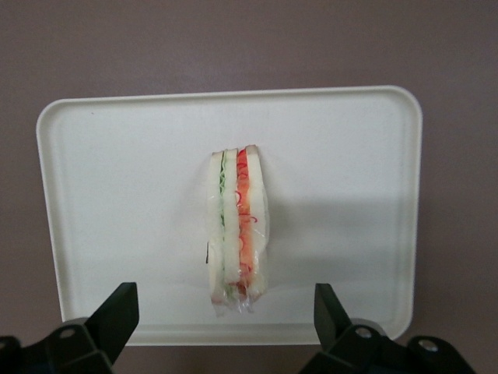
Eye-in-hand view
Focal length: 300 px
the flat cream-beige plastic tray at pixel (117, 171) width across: 272mm.
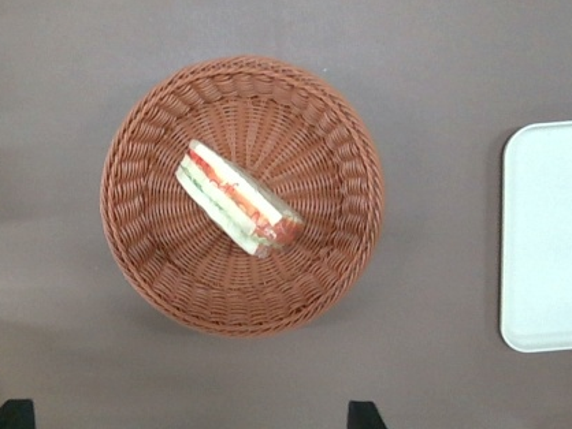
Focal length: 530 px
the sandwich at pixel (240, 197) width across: 56mm.
